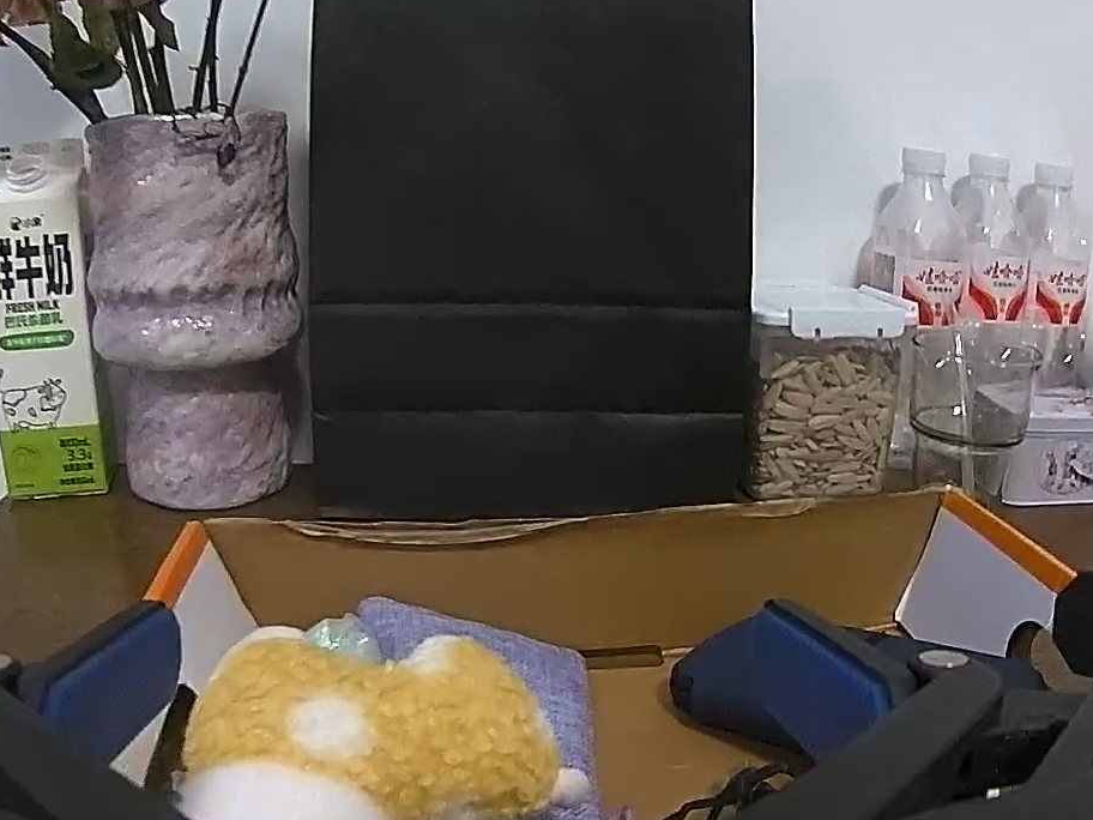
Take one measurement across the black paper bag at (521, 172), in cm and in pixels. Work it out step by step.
True size ≈ 25.2 cm
Edge pixels: (309, 172), (752, 172)
Size in the image = 752 - 309 = 443 px
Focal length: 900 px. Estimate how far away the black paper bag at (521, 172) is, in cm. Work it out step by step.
Depth = focal length × true size / size in the image = 900 × 25.2 / 443 = 51.2 cm
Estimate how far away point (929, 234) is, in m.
0.566
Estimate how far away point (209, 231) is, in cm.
49.3
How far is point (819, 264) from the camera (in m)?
0.616
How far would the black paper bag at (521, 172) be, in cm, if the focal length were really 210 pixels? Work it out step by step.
Depth = focal length × true size / size in the image = 210 × 25.2 / 443 = 11.9 cm
